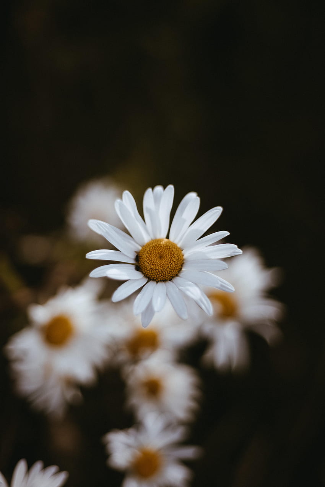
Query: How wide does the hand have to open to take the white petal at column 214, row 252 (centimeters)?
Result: 0.4 centimeters.
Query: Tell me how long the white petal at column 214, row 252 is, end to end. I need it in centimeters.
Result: 1.6 centimeters.
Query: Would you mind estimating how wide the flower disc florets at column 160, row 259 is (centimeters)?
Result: 1.4 centimeters.
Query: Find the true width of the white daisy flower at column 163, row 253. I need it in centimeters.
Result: 4.9 centimeters.
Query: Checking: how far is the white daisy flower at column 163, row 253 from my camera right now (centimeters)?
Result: 12.5 centimeters.
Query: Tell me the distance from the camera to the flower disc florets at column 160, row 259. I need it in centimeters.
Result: 12.4 centimeters.
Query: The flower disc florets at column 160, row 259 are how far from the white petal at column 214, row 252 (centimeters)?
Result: 1.7 centimeters.
